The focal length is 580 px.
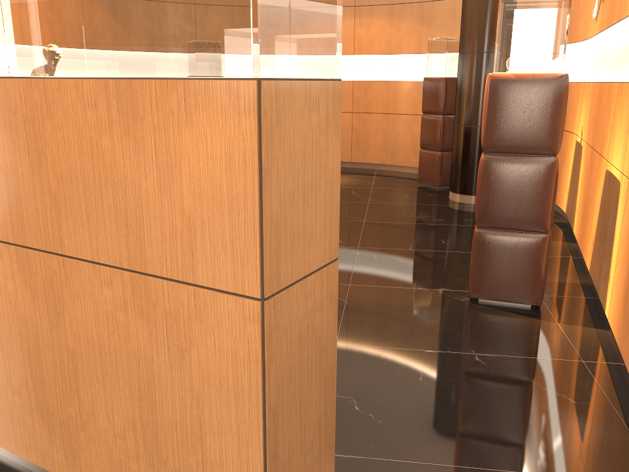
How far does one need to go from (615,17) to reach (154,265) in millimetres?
4036

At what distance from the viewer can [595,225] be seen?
4.15 m

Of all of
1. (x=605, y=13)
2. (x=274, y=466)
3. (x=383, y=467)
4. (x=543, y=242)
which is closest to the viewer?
(x=274, y=466)

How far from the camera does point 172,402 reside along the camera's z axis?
1630mm

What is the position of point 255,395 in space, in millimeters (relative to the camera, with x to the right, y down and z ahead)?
(-149, 405, 1467)

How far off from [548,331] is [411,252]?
1726mm

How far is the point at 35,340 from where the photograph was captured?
1896 mm

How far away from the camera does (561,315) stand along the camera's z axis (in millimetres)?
3717

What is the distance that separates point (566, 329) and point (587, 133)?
2.29m

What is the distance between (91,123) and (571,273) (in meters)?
4.02

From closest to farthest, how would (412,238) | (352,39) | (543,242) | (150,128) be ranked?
1. (150,128)
2. (543,242)
3. (412,238)
4. (352,39)

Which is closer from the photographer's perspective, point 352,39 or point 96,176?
point 96,176

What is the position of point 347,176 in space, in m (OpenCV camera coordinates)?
(0.51, -0.94, 9.06)

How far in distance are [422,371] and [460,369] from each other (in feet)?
0.66

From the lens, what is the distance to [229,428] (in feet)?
5.05

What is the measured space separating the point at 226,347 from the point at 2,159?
0.94 m

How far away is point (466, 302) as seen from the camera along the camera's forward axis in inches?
154

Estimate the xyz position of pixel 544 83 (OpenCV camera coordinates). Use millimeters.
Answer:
(1365, -907, 3427)

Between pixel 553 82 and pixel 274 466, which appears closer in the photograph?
pixel 274 466

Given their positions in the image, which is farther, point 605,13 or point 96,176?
point 605,13

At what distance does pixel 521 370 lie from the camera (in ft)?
9.84

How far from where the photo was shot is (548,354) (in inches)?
125

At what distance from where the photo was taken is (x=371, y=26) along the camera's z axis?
9.21 metres
